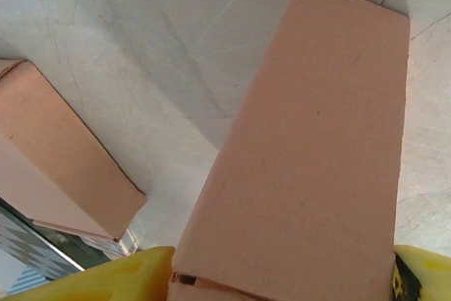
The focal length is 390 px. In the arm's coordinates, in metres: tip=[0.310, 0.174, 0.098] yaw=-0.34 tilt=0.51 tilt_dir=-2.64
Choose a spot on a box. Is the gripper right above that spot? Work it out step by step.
Box: at (318, 159)
Spot straight below the gripper: (358, 52)
Offset right in the picture ≈ 0.002 m
Offset up in the picture ≈ 0.020 m (measured parallel to the ground, though from here the point appears below the landing spot)
Picture right, in the arm's axes = (cos(yaw), sin(yaw)) = (cos(-0.34), sin(-0.34)) = (0.943, -0.333)
Picture up, in the arm's axes = (-sin(yaw), cos(yaw)) = (0.333, 0.943)
Move = offset right × picture right + offset up × picture up = 0.002 × (0.943, -0.333) + 0.020 × (0.333, 0.943) = (0.009, 0.018) m
Target = tip + move = (0.310, 0.174) + (0.009, 0.018) = (0.319, 0.192) m
Distance to move = √(0.009² + 0.018²) = 0.02012 m
Lined up (within 0.02 m)? 0.02012 ≥ 0.02, so no
